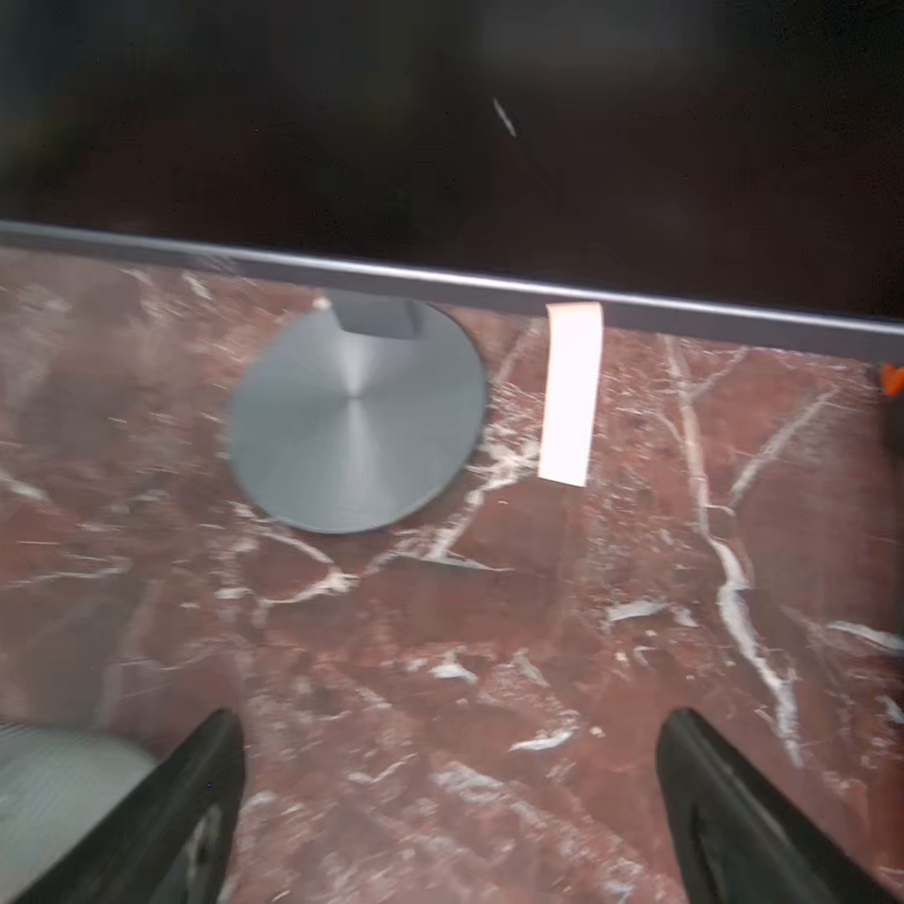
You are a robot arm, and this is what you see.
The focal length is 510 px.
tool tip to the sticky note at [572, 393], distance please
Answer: It measures 13.6 cm.
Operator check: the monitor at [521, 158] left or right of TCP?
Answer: It's right for the monitor at [521, 158].
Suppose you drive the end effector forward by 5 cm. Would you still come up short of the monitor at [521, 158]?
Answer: yep
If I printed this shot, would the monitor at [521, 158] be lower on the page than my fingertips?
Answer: Nope.
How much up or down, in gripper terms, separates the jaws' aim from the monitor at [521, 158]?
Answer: That's 9.1 cm up, gripper frame.
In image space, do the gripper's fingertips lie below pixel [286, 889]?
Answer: Nope.
